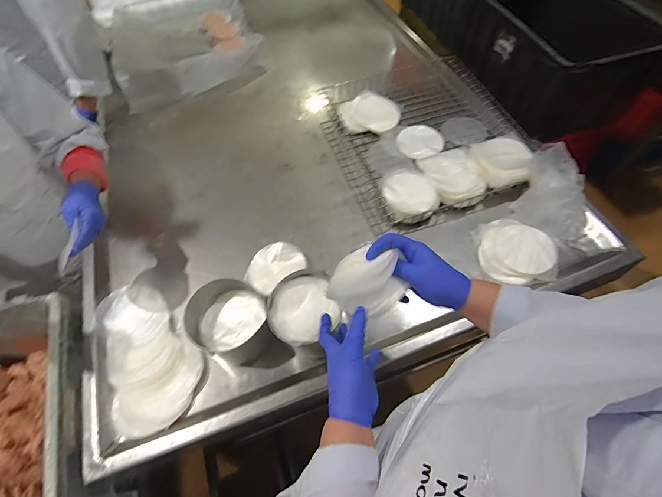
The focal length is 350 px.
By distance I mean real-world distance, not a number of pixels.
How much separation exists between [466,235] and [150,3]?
1.536 metres

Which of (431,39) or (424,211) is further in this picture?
(431,39)

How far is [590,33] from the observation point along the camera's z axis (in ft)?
3.502

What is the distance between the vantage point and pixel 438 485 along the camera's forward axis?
8.57 inches

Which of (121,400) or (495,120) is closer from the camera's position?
(121,400)

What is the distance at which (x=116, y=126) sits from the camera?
1.092 m

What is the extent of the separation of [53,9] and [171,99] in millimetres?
319

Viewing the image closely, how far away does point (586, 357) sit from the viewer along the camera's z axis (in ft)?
0.733

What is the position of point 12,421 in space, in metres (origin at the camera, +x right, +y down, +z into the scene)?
(-0.633, 0.343, 0.690)

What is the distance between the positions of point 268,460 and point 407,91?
133.7cm

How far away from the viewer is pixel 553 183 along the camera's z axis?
755mm

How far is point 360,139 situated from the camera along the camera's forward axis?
965 mm

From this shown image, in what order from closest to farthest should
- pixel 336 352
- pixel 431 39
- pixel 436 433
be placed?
pixel 436 433, pixel 336 352, pixel 431 39

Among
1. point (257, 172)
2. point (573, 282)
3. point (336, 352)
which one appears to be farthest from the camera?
point (257, 172)

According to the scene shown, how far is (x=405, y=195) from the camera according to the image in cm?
81.3

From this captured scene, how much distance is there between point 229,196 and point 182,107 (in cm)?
40.1

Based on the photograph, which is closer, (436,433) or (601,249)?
(436,433)

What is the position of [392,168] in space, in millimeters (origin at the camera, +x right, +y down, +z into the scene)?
(163, -212, 918)

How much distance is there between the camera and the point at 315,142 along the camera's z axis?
97.7 centimetres

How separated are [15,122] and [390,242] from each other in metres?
0.807

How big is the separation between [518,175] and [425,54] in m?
0.632

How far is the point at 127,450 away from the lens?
1.951 ft

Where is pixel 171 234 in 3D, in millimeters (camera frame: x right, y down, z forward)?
(-383, -33, 832)
